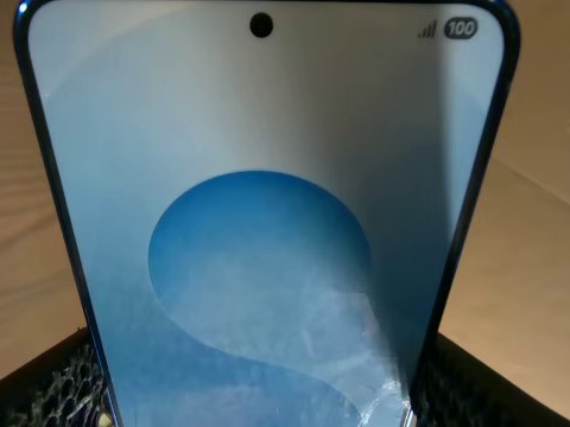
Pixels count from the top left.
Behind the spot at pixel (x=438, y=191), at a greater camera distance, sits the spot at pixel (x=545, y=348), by 791 mm.
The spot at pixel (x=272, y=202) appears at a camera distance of 70 mm.
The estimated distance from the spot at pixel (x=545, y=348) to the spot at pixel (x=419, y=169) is 1006 mm.
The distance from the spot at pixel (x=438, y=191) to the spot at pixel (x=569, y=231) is 898 mm.
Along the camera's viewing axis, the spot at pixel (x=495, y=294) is 874 mm out.
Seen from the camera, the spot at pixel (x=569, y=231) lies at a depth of 788 mm.
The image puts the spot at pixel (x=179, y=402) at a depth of 88 mm.
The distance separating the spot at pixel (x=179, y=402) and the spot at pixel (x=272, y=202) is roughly 54 mm.
